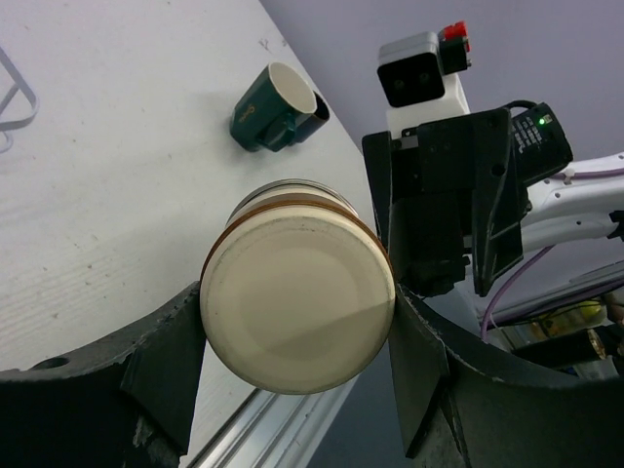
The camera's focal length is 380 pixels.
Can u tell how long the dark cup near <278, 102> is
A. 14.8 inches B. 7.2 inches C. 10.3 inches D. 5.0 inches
D
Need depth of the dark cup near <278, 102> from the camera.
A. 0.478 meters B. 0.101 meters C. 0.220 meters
A
